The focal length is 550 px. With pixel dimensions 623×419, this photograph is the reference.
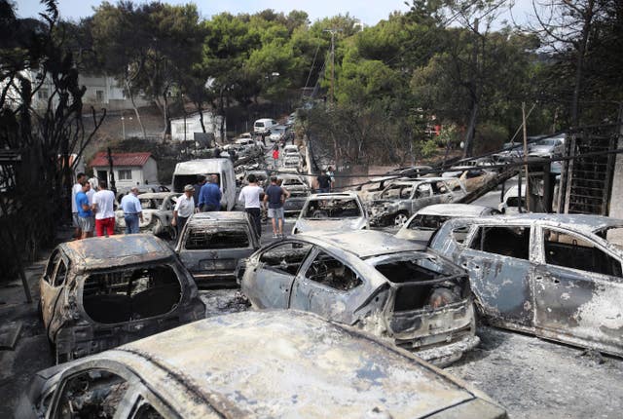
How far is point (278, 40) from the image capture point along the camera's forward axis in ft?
212

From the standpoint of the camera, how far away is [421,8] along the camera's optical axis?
3803 cm

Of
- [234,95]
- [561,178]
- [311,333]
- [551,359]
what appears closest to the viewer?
[311,333]

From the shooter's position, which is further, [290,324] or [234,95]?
[234,95]

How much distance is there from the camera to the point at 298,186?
22.3 metres

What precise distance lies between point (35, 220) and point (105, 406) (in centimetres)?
1113

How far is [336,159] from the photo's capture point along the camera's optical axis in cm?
3350

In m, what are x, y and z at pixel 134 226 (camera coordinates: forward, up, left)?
(12.93, -0.40, 4.14)

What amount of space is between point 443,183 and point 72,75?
12967 mm

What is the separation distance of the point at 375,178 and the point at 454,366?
76.4 feet

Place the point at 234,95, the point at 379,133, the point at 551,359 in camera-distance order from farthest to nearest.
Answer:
the point at 234,95, the point at 379,133, the point at 551,359

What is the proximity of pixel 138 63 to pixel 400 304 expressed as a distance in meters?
49.6

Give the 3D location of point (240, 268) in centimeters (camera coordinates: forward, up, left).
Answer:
(782, -83, 100)

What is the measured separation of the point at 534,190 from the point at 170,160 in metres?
34.3

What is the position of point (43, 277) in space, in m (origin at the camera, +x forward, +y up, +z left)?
(7.39, -0.91, 3.59)

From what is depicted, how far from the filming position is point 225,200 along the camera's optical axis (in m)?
19.2

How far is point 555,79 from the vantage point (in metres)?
16.7

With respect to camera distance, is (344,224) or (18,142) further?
(18,142)

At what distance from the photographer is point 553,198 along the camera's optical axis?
1494 cm

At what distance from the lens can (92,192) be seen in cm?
1359

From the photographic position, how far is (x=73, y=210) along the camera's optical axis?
45.3 ft

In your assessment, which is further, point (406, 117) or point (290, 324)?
point (406, 117)

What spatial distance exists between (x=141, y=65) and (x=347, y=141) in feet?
82.2
